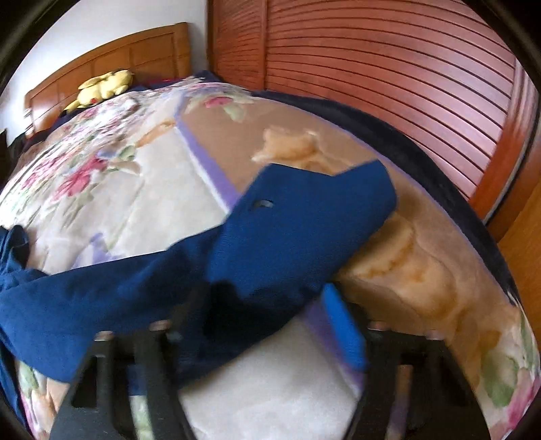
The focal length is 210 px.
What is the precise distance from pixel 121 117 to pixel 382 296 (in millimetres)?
849

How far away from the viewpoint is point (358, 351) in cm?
6.0

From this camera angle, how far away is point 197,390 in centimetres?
8.6

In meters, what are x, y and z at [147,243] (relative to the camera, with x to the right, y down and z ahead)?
(-0.102, 0.011, 0.154)

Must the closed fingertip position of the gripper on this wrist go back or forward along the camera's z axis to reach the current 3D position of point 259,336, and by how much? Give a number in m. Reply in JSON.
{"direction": "back", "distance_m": 0.033}

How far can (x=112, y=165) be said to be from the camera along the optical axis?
0.258 m

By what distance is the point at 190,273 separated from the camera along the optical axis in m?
0.101

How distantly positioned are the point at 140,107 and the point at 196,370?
0.892 m

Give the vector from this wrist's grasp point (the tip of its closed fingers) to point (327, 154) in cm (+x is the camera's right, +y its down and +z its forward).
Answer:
(5.4, -10.7, 5.0)

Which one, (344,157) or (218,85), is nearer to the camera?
(344,157)

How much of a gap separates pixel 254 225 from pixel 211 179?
0.101 meters

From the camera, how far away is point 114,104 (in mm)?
736

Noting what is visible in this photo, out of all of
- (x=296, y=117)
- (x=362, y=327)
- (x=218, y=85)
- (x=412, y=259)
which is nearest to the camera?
(x=362, y=327)

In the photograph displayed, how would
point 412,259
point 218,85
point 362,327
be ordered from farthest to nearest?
1. point 218,85
2. point 412,259
3. point 362,327

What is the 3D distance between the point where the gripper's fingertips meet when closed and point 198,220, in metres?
0.080

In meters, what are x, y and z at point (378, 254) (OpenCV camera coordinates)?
(0.067, 0.014, 0.115)

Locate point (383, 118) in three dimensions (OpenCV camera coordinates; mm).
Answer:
(202, -198, 287)

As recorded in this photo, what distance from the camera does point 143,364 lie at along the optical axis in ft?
0.152

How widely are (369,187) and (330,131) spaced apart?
0.389ft

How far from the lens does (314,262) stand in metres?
0.099

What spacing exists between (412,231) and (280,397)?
135 mm

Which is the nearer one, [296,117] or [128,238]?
[128,238]

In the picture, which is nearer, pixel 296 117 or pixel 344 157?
pixel 344 157

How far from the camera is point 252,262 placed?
0.329ft

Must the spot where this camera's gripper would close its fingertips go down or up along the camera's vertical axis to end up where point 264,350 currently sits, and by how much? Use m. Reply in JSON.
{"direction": "down", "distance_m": 0.028}

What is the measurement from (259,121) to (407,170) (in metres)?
0.175

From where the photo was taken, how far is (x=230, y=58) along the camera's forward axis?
73.0cm
